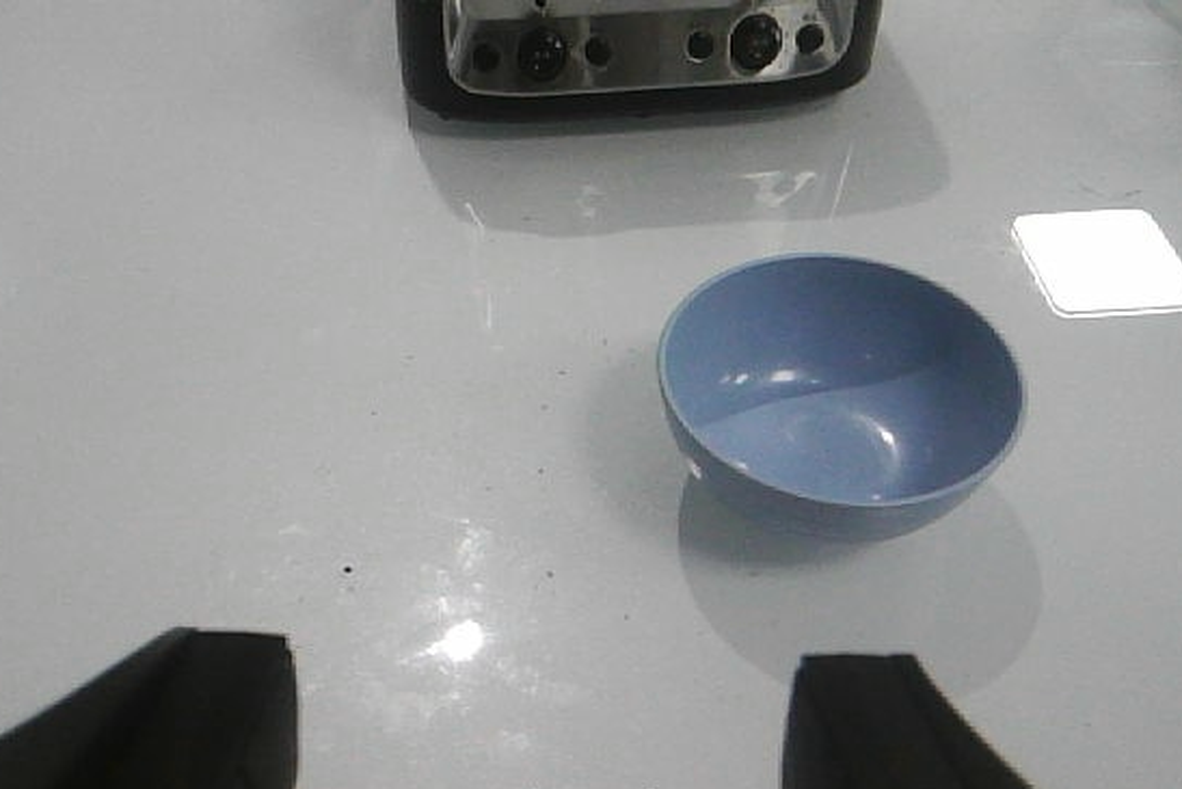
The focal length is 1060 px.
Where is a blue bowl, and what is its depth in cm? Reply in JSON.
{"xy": [841, 398], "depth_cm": 45.4}
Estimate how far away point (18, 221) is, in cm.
55.8
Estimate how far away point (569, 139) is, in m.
0.598
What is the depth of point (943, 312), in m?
0.427
